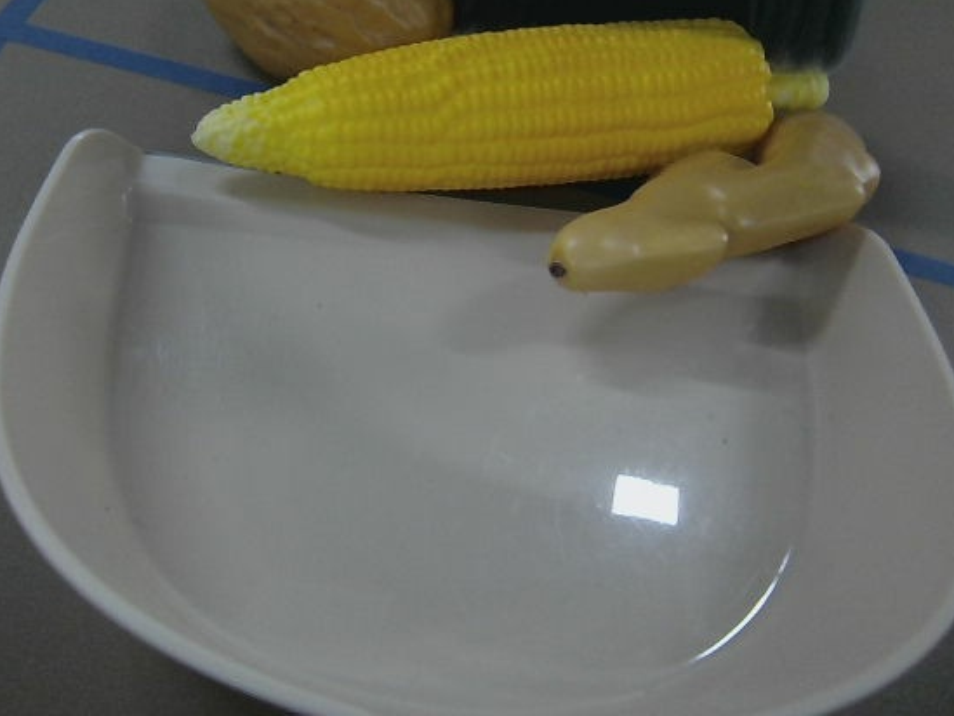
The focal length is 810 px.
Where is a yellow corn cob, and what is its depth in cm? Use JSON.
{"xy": [532, 106], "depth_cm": 23.9}
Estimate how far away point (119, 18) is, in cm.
29.2
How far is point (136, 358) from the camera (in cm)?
21.8
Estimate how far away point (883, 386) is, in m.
0.23
